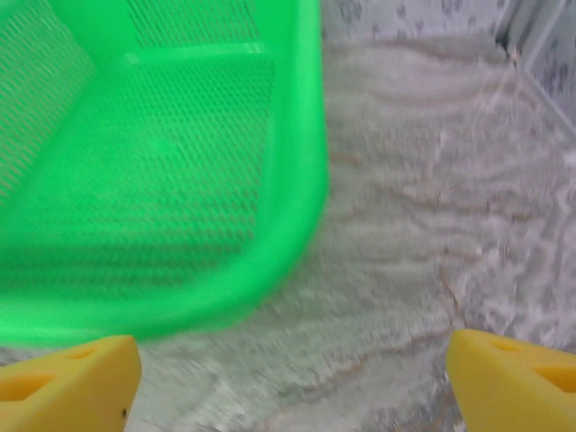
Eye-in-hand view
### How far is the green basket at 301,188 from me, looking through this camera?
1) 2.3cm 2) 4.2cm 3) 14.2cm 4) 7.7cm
3

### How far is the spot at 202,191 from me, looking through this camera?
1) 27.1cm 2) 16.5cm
1

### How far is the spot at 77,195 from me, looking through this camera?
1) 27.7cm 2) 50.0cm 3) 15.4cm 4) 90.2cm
1

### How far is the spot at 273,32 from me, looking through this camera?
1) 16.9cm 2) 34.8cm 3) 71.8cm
2

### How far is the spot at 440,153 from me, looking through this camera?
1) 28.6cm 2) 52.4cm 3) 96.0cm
1

